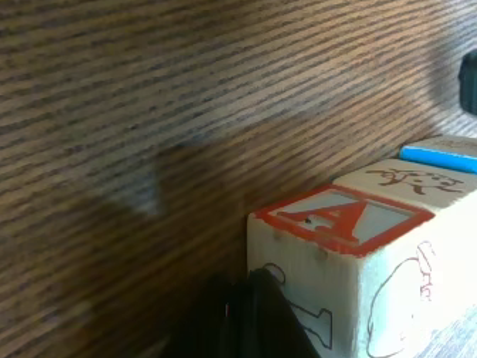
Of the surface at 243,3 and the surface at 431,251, the surface at 431,251 is higher.
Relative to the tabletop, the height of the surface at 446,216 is 3cm.
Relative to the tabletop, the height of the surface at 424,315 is 3cm.
